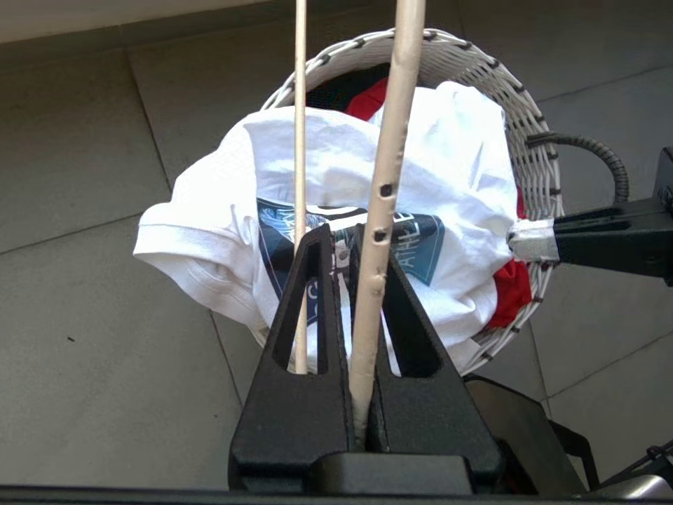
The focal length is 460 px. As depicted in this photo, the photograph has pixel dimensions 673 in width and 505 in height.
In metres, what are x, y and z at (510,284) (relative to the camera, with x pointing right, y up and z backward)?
(0.173, -0.032, -0.475)

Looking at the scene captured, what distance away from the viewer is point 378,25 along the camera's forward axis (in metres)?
0.791

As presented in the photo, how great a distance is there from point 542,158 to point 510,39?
500mm

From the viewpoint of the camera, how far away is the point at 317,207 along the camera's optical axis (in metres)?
0.363

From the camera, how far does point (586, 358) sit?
1.016 metres

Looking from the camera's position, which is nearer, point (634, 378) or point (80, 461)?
point (80, 461)

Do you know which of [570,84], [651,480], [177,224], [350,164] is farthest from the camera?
[570,84]

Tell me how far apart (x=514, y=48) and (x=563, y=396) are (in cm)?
71.5

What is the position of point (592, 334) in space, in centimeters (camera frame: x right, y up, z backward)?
(54.2, -17.6, -101.6)

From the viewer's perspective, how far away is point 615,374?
41.58 inches

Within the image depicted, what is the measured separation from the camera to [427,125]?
39.9cm

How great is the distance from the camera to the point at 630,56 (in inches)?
40.49

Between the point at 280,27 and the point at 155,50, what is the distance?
0.200 m

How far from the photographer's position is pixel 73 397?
634mm

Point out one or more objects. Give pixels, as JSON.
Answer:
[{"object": "hanger", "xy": [385, 175]}]

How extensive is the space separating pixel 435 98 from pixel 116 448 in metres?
0.650

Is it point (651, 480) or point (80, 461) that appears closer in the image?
point (651, 480)

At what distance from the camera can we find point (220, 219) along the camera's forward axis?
1.036 ft
